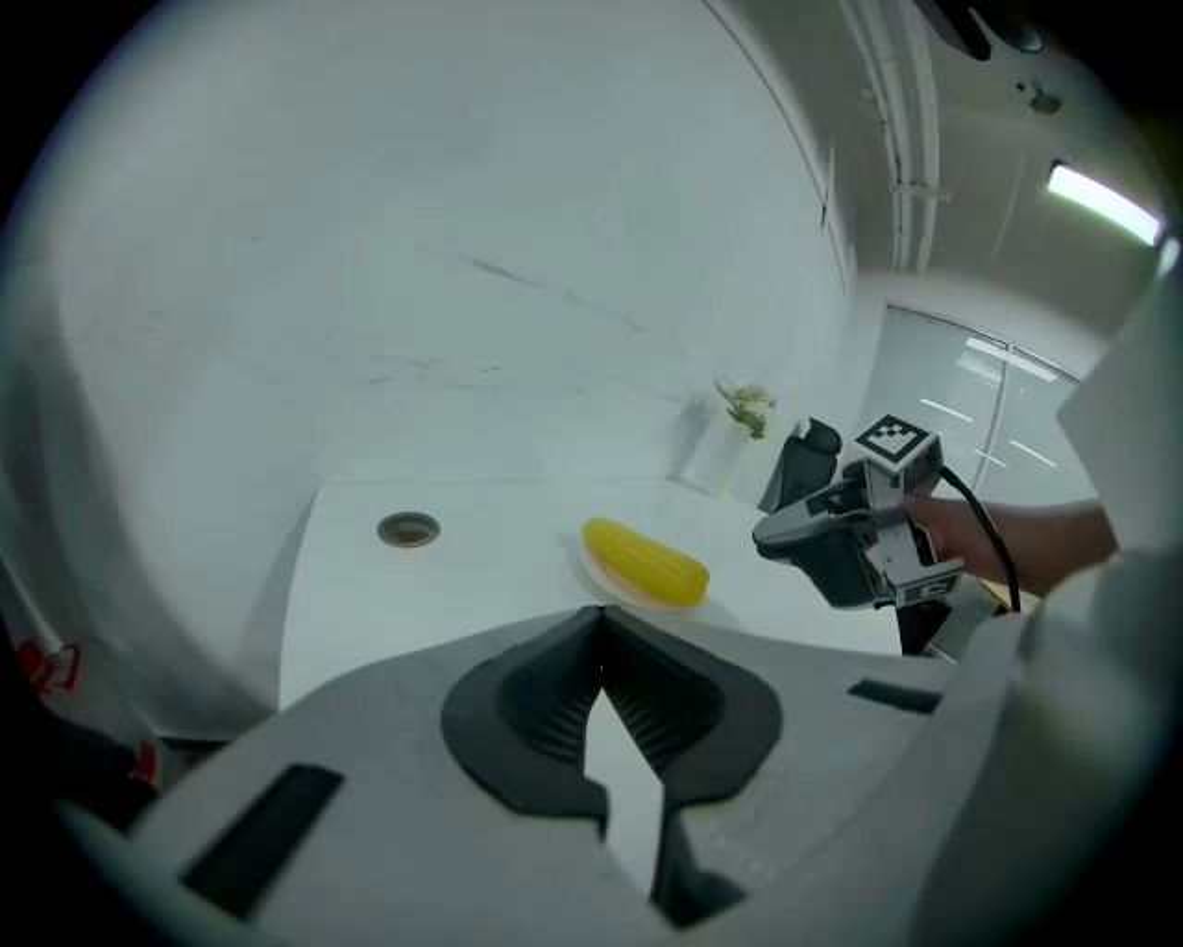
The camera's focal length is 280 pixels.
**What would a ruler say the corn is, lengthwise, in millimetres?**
Around 150mm long.

